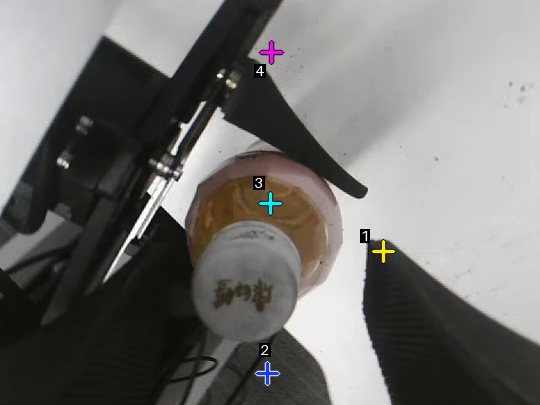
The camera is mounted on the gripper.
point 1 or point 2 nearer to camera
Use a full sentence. Of the two, point 1 and point 2, the one nearest the camera is point 1.
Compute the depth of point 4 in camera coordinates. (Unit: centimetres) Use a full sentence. The photo places point 4 at a depth of 30.8 centimeters.
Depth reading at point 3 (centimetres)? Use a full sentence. The estimated depth of point 3 from the camera is 14.3 centimeters.
